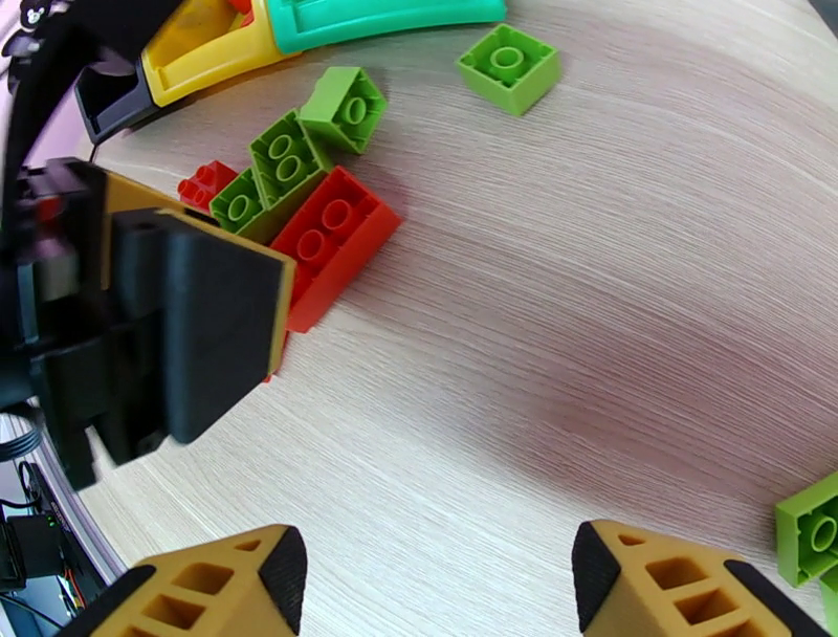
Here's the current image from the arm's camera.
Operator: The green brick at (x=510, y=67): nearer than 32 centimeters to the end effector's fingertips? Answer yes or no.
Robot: yes
